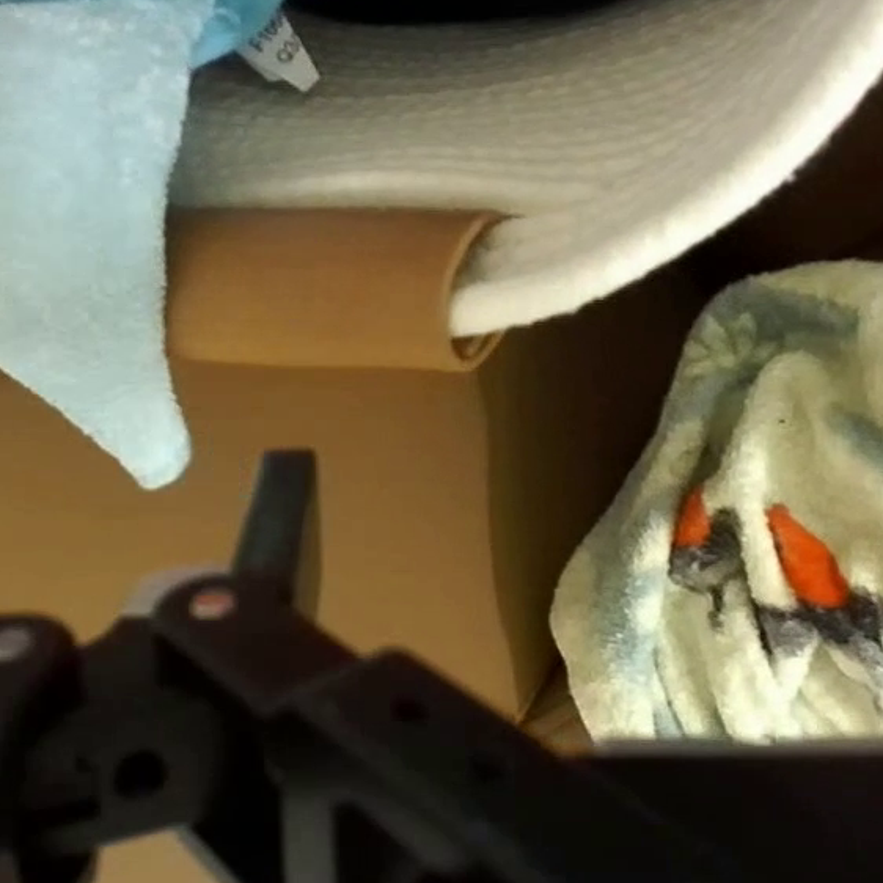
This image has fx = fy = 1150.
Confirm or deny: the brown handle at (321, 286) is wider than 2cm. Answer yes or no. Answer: Yes.
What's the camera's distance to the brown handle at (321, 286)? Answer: 22.9cm.
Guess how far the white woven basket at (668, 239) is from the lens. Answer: 19.4cm.
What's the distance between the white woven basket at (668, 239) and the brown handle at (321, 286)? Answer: 7.1cm.
